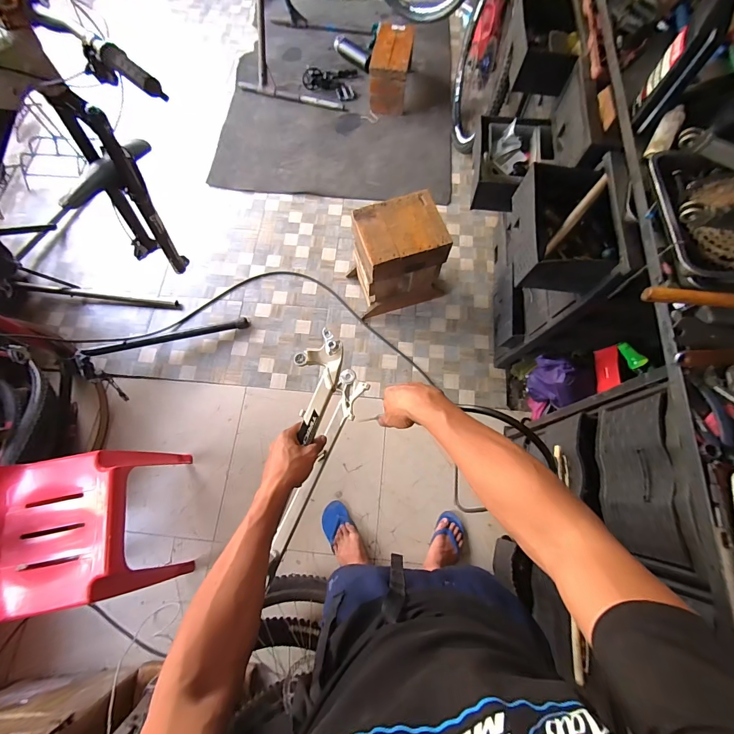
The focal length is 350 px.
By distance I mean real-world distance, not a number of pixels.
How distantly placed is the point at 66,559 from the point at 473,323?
1624mm

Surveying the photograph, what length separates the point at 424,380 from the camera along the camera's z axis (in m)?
1.509

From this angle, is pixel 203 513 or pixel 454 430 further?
pixel 203 513

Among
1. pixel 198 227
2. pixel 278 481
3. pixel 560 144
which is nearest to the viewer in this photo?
pixel 278 481

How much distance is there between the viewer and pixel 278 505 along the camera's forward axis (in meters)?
0.497

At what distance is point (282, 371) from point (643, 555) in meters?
1.272

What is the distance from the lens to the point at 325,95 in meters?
1.996

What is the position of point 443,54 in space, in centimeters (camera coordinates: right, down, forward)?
(47.3, -194.9, 220.9)

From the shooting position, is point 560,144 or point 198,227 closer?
point 560,144

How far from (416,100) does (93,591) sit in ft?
8.501

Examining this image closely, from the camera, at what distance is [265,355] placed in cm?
154.4

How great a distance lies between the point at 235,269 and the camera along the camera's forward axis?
1686mm

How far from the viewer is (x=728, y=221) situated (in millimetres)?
560

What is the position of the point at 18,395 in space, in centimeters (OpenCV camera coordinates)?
(-124.9, 10.2, 127.2)

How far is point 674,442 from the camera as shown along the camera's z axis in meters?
0.615

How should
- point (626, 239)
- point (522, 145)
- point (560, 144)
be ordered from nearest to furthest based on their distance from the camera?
point (626, 239) → point (560, 144) → point (522, 145)

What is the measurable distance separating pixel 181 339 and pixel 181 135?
1116 millimetres

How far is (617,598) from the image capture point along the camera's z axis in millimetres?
266

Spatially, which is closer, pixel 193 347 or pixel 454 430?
pixel 454 430

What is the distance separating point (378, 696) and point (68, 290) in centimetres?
195.3

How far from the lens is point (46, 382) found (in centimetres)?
127.8

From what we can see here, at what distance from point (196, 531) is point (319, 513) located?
1.557 feet

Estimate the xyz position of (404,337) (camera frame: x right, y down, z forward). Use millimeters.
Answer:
(165, -131, 1582)
